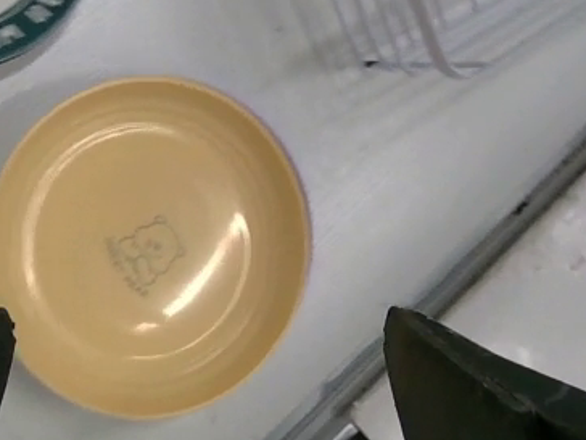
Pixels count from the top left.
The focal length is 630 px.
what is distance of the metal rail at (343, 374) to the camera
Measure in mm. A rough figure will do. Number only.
461

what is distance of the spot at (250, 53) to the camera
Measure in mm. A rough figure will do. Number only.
416

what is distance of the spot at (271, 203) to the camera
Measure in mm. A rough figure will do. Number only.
413

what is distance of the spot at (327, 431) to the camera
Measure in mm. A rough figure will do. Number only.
458

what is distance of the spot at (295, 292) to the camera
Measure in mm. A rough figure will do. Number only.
408

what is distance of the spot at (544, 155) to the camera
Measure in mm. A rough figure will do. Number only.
538

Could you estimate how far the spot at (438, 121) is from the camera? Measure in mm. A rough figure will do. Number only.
488

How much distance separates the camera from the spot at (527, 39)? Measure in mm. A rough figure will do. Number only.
522

